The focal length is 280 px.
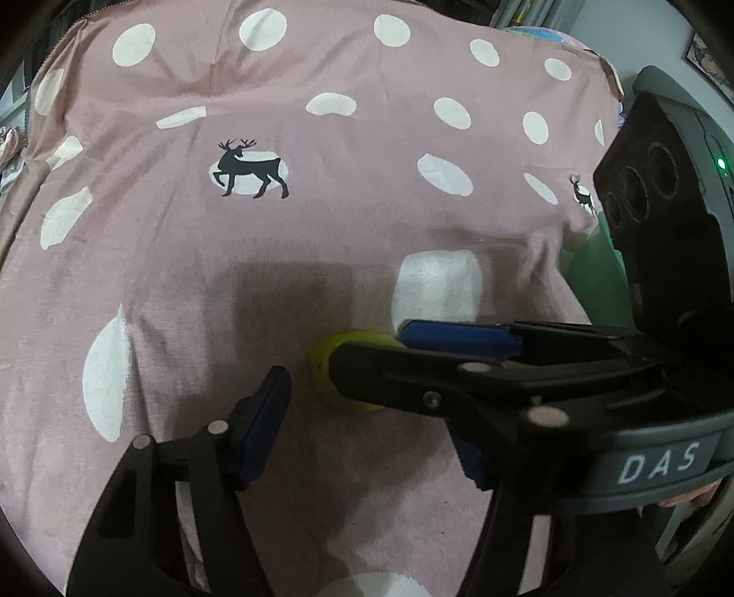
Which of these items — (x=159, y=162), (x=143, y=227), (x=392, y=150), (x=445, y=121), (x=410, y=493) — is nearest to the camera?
(x=410, y=493)

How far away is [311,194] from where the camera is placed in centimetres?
20.0

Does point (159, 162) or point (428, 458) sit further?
point (159, 162)

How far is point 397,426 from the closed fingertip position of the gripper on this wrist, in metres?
0.032

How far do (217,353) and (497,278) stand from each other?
0.174m

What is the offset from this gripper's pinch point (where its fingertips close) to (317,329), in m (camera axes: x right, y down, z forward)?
(-0.023, -0.021, 0.000)

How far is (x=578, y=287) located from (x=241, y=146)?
0.337m

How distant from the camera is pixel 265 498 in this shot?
9.3 centimetres

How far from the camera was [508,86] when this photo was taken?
374mm

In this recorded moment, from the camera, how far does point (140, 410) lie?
0.257ft

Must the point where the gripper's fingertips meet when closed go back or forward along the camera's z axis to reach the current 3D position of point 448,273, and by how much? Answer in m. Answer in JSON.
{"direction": "forward", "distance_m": 0.028}

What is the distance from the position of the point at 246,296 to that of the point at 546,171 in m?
0.549

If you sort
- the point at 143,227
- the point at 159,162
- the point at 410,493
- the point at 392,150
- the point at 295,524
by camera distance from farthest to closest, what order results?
the point at 392,150, the point at 159,162, the point at 143,227, the point at 410,493, the point at 295,524

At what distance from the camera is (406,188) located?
9.41 inches

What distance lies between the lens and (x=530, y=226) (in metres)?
0.273

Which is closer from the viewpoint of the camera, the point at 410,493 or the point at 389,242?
the point at 410,493

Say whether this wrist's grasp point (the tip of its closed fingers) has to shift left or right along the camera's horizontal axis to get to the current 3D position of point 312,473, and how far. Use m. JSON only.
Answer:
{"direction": "left", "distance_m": 0.025}

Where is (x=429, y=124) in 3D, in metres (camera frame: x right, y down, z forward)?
(0.087, -0.248, 0.336)

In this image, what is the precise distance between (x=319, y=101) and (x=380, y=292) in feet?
1.053

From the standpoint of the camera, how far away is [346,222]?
19.3cm

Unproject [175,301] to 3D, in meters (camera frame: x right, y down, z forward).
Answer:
(-0.085, 0.001, 0.103)

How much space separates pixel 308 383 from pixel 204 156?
8.62 inches

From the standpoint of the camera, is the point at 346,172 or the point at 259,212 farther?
the point at 346,172

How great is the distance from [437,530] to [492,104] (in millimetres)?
581

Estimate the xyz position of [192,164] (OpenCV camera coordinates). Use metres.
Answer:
(-0.152, -0.118, 0.188)

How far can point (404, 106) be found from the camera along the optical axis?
0.338 meters

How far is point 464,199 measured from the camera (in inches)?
10.16
